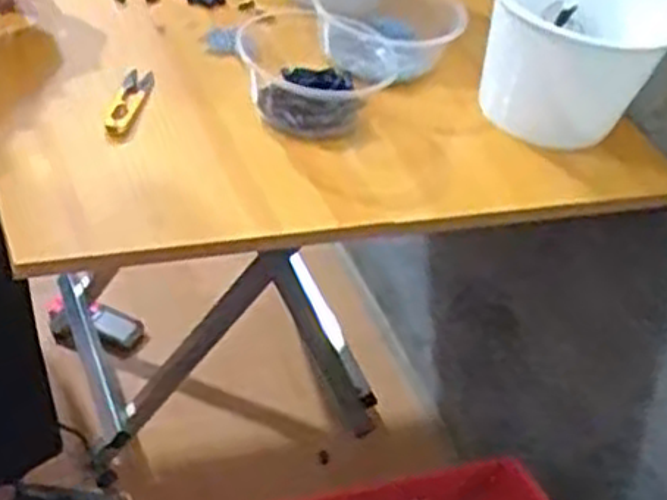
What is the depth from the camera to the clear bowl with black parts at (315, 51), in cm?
89.0
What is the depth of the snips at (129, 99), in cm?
85.5
